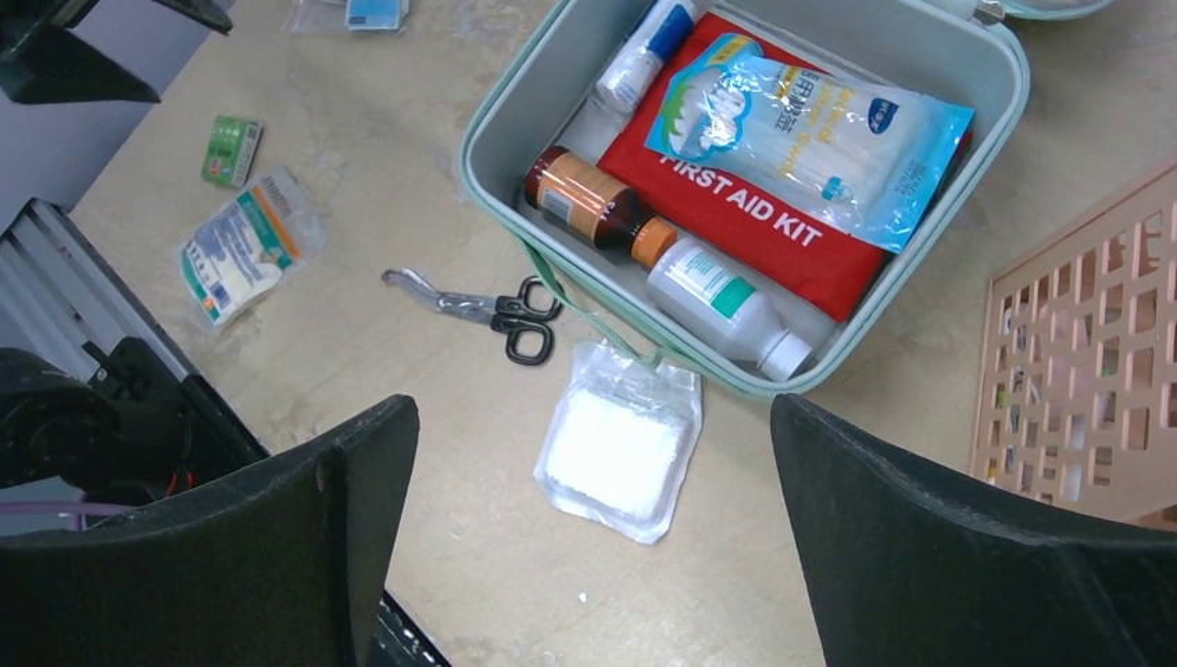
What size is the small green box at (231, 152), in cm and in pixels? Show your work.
Physical span ≈ 5.8 cm
Opposite edges: (223, 185), (240, 118)
Span in pixels = √((240 - 223)² + (185 - 118)²) = 69 px
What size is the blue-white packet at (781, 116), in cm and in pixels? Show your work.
Physical span ≈ 17.0 cm
Opposite edges: (679, 73), (938, 184)
Span in pixels = √((938 - 679)² + (184 - 73)²) = 282 px
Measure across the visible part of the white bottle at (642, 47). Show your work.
Physical span ≈ 2.9 cm
Opposite edges: (629, 37), (665, 63)
Span in pixels = √((665 - 629)² + (63 - 37)²) = 44 px
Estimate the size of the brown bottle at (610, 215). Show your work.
Physical span ≈ 10.1 cm
Opposite edges: (532, 167), (665, 249)
Span in pixels = √((665 - 532)² + (249 - 167)²) = 156 px
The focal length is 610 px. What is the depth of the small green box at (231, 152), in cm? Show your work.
Distance from the camera = focal length × physical span / span in pixels = 610 × 5.8 / 69 = 51.3 cm
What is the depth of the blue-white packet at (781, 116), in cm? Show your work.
Distance from the camera = focal length × physical span / span in pixels = 610 × 17.0 / 282 = 36.8 cm
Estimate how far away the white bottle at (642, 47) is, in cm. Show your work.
Distance from the camera = focal length × physical span / span in pixels = 610 × 2.9 / 44 = 40.2 cm
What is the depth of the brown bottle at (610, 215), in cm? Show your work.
Distance from the camera = focal length × physical span / span in pixels = 610 × 10.1 / 156 = 39.5 cm
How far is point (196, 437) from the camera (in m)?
0.467
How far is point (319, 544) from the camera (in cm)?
9.8
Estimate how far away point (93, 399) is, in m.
0.384
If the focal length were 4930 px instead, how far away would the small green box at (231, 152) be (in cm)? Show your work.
Distance from the camera = focal length × physical span / span in pixels = 4930 × 5.8 / 69 = 414.4 cm
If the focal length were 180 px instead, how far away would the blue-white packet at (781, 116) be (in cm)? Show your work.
Distance from the camera = focal length × physical span / span in pixels = 180 × 17.0 / 282 = 10.9 cm
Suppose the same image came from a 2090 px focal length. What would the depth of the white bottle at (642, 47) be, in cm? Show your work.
Distance from the camera = focal length × physical span / span in pixels = 2090 × 2.9 / 44 = 137.8 cm
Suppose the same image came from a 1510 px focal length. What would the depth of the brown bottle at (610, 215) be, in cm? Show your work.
Distance from the camera = focal length × physical span / span in pixels = 1510 × 10.1 / 156 = 97.8 cm
